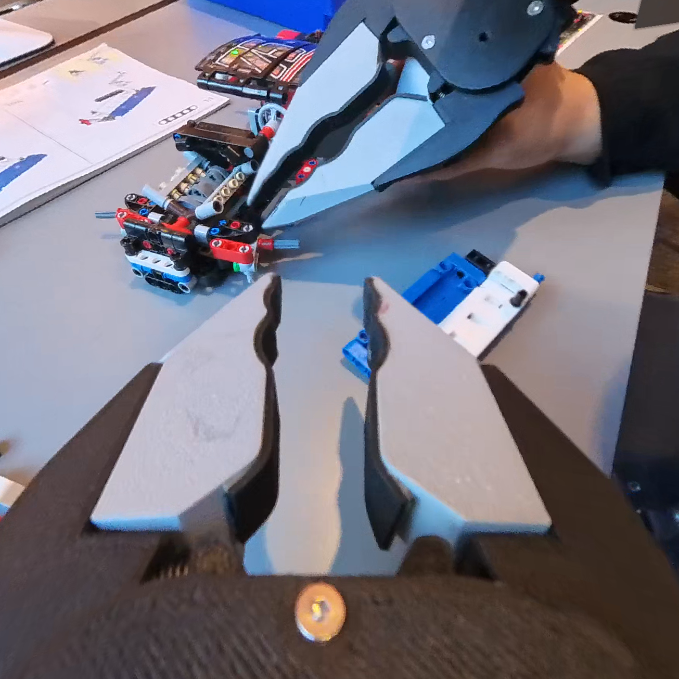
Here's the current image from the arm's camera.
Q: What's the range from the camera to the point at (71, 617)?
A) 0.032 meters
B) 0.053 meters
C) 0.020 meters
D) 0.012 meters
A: B
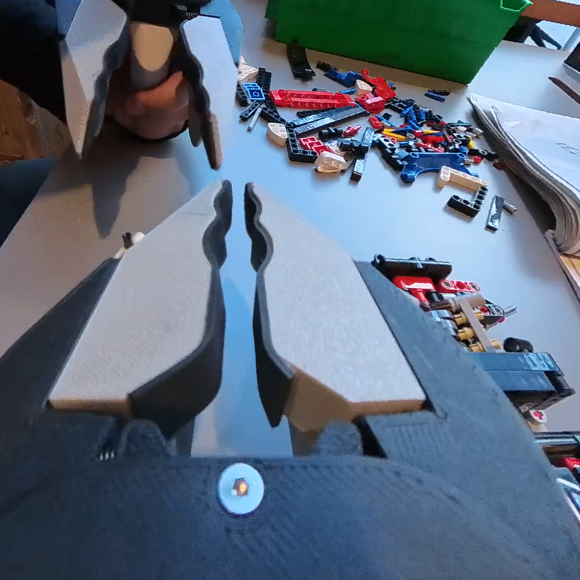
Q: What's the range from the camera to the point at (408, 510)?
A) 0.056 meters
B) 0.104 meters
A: A
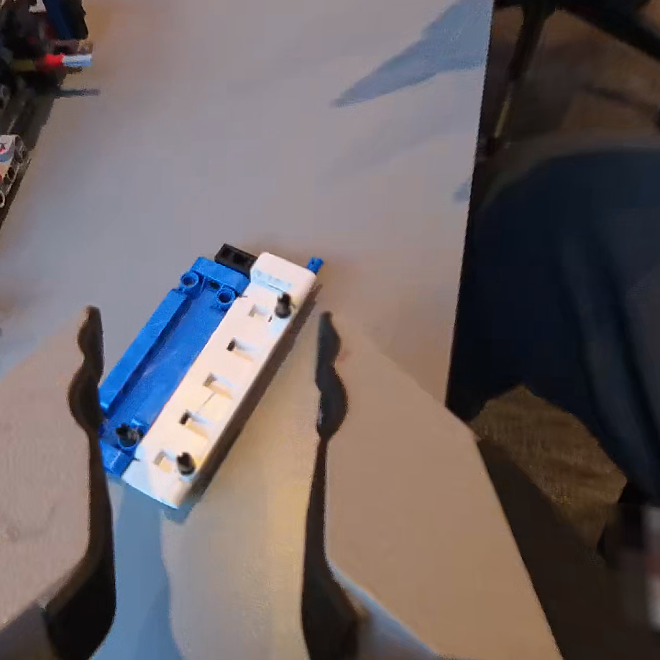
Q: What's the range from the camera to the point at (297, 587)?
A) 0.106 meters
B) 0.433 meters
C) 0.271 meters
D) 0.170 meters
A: D
